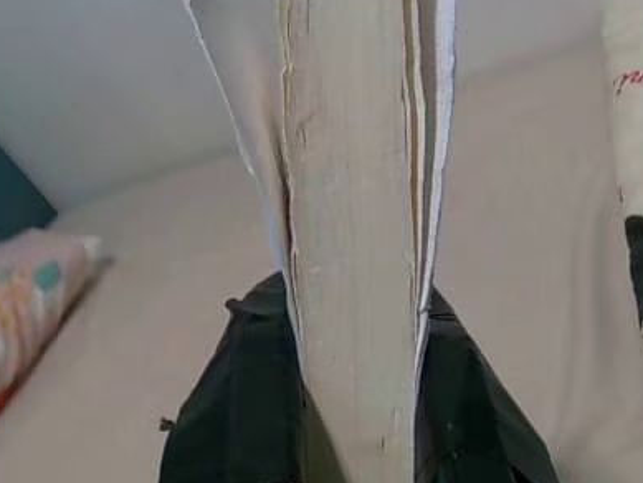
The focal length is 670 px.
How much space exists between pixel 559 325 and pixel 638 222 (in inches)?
4.23

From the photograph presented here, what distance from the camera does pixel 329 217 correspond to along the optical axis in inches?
3.74

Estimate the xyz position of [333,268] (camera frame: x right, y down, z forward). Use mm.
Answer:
(1, 4, 90)

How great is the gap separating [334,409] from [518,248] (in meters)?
0.647

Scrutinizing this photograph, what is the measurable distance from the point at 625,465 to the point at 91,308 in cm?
82.1

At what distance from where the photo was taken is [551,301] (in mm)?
625

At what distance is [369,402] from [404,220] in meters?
0.026

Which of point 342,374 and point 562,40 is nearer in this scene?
point 342,374

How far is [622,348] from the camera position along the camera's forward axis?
551mm

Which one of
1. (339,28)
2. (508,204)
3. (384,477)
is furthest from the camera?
(508,204)

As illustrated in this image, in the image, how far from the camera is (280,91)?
0.113 meters

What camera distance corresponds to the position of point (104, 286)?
3.612 ft

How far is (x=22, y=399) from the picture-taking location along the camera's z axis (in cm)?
96.6

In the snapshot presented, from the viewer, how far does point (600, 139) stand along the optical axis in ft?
2.503

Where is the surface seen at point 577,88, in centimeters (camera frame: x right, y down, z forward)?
(32.0, -19.2, 86.3)

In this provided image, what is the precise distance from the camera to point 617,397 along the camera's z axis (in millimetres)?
522

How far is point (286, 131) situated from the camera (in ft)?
0.339

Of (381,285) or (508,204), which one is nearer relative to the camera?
(381,285)

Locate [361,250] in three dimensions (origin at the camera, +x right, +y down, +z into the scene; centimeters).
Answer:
(0.5, 0.1, 9.1)

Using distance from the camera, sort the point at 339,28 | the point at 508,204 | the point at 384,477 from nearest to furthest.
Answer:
the point at 384,477
the point at 339,28
the point at 508,204

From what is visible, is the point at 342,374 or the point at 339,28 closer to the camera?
the point at 342,374

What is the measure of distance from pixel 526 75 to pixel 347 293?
937 millimetres

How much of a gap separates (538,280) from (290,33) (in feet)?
1.922
